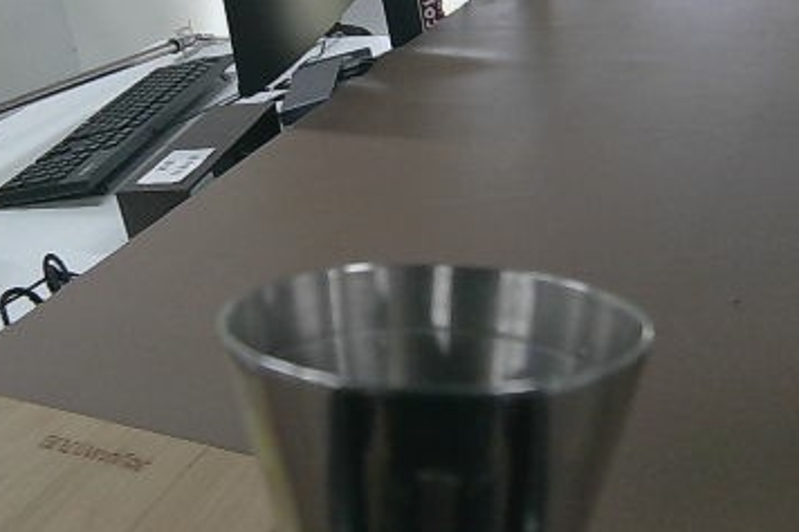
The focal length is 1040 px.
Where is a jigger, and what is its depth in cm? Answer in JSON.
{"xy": [434, 409], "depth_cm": 15.6}
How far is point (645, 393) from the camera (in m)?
0.508
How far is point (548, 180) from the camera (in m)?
0.758
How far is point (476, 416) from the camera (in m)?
0.155
